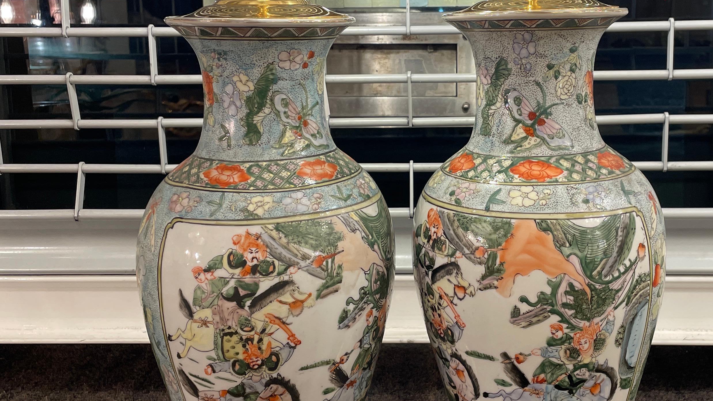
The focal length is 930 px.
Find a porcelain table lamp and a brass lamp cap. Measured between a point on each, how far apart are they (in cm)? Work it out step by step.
Porcelain table lamp: pixel (263, 239), depth ≈ 64.0 cm
Brass lamp cap: pixel (264, 2), depth ≈ 65.9 cm
Difference across the image ≈ 16.6 cm
Depth difference = 65.9 − 64.0 = 1.9 cm
Total distance = √(difference across the image² + depth difference²) = √(16.6² + 1.9²) = 16.7 cm
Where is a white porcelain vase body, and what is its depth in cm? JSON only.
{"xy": [540, 285], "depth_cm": 63.6}
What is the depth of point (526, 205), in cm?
64.6
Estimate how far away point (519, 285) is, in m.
0.639
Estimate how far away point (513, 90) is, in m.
0.679
